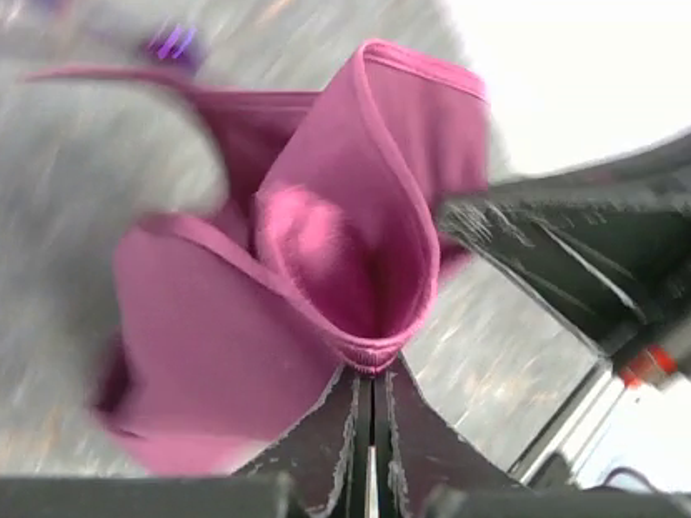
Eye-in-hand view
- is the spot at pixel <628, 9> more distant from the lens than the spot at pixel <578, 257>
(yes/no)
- Yes
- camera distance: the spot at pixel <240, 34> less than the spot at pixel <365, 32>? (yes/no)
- Yes
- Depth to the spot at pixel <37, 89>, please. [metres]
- The camera is separated from the spot at pixel <37, 89> by 0.502 m.
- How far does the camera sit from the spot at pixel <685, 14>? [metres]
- From the look of it, the spot at pixel <685, 14> is 0.667 m from the camera.
